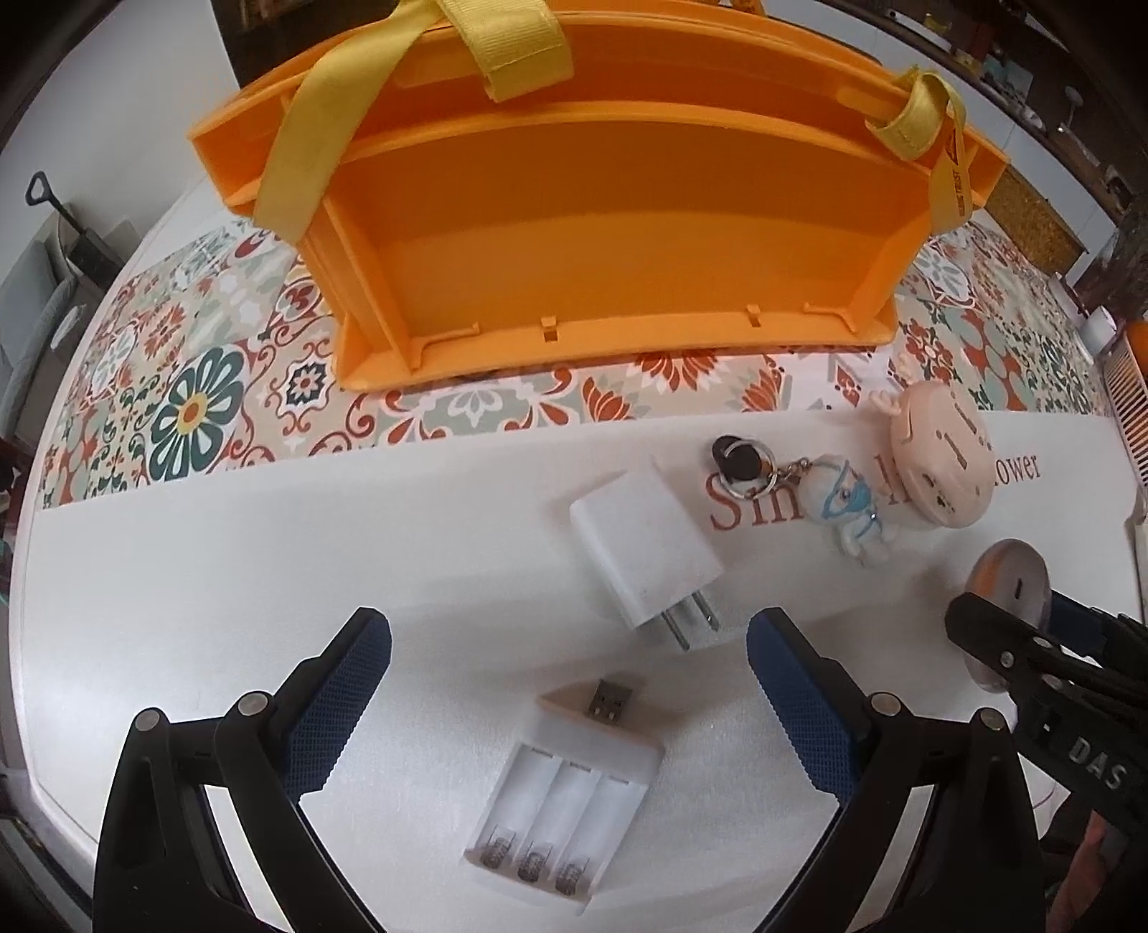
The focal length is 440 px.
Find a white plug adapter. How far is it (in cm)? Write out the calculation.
Pixel: (646, 560)
Endpoints: (609, 587), (704, 534)
Span in pixels = √((704 - 609)² + (587 - 534)²) = 109 px
True span ≈ 3.5 cm
Distance = focal length × true span / span in pixels = 440 × 3.5 / 109 = 14.1 cm
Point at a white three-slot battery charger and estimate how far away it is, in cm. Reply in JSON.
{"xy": [566, 789], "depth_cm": 12.3}
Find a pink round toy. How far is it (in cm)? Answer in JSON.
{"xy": [939, 458], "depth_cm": 13.6}
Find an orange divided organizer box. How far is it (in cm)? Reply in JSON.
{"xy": [609, 237], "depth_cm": 13.9}
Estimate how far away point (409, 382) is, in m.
0.172
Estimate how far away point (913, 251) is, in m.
0.124
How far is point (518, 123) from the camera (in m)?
0.082
